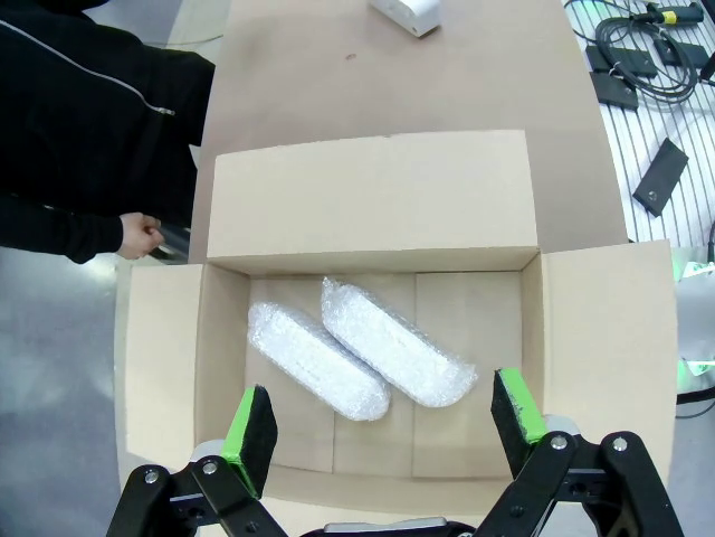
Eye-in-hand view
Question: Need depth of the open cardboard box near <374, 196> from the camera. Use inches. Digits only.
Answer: 15.4

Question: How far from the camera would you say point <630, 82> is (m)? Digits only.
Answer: 0.571

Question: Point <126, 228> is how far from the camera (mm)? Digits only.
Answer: 676

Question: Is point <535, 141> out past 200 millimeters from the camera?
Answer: Yes.

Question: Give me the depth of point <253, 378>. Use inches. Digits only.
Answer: 19.5

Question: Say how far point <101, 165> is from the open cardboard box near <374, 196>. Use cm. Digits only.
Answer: 49.7

